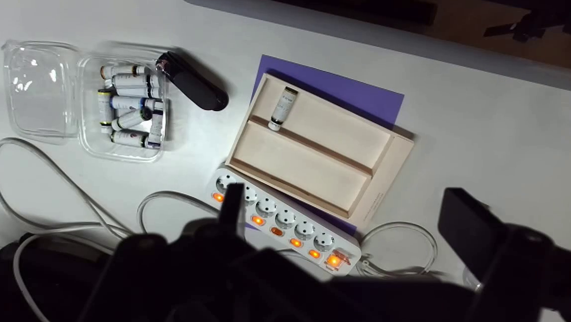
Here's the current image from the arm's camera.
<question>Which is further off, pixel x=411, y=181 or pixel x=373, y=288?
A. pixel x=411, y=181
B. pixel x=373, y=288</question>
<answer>A.</answer>
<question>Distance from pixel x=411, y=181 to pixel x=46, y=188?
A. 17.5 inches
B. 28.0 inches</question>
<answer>B.</answer>
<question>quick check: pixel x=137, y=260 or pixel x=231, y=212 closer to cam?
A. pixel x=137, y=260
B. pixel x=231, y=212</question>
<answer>A.</answer>
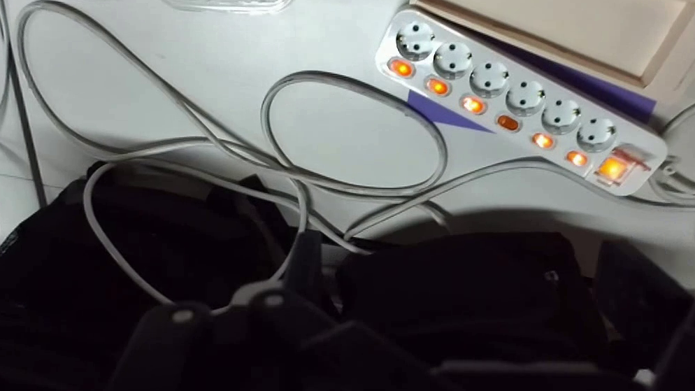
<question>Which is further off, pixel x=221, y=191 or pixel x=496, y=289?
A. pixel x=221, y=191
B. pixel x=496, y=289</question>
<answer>A.</answer>
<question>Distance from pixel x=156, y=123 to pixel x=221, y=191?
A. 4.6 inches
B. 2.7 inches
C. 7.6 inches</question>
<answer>A.</answer>
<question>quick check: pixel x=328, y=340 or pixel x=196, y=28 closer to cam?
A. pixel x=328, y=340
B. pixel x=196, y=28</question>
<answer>A.</answer>
